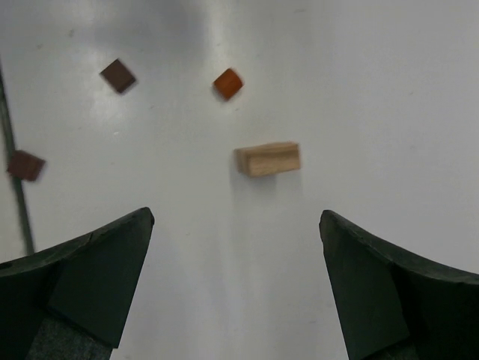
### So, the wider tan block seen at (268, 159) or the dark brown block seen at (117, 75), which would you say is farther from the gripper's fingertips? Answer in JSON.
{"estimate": "dark brown block"}

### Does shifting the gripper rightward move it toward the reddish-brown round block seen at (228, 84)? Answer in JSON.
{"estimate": false}

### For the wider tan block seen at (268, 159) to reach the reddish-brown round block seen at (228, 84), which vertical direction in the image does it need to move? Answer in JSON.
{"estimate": "up"}

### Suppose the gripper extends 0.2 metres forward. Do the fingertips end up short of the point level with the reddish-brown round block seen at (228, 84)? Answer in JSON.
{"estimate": true}

